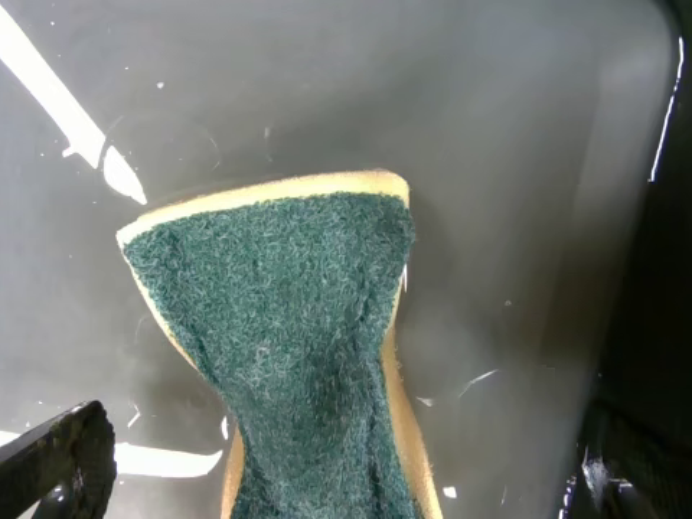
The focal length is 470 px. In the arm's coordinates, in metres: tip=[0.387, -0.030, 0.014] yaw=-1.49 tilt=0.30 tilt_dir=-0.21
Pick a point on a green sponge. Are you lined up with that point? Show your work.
Green sponge: pixel (296, 361)
Where the gripper would land: (342, 426)
Gap right in the image ≈ -0.009 m
Gap up in the image ≈ 0.015 m
Image right, in the arm's axes = (cos(yaw), sin(yaw)) = (cos(-1.49), sin(-1.49)) = (0.081, -0.997)
Image up, in the arm's axes = (-sin(yaw), cos(yaw)) = (0.997, 0.081)
Move = gap right * image right + gap up * image up = -0.009 * (0.081, -0.997) + 0.015 * (0.997, 0.081) = (0.014, 0.010) m
Goal = tip + move = (0.387, -0.030) + (0.014, 0.010) = (0.401, -0.020) m
Length of the move = sqrt(0.014^2 + 0.010^2) = 0.017 m
Lined up (within 0.02 m)? 0.017 < 0.02, so yes
